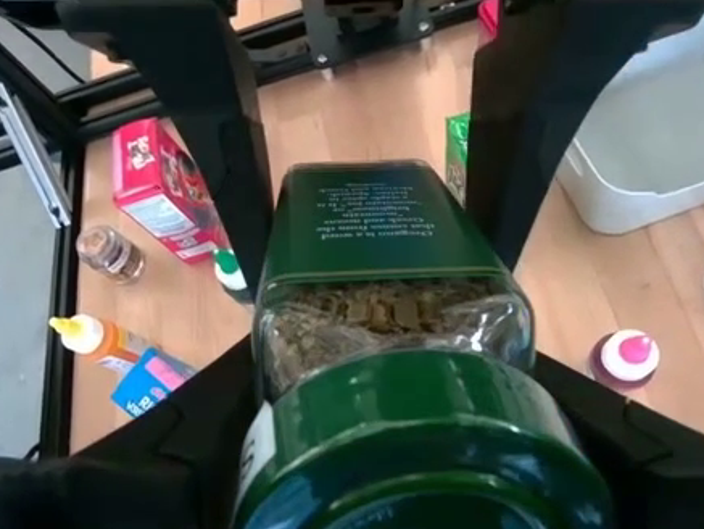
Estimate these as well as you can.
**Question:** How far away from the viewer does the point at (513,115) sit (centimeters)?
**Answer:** About 11.6 centimetres.

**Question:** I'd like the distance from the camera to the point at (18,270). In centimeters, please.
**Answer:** About 166.5 centimetres.

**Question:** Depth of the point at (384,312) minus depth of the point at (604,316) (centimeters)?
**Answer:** About -32.8 centimetres.

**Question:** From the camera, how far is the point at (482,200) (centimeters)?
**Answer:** About 13.1 centimetres.

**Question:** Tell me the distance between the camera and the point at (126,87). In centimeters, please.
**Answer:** About 60.6 centimetres.

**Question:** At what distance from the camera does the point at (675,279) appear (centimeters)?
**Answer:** About 40.3 centimetres.

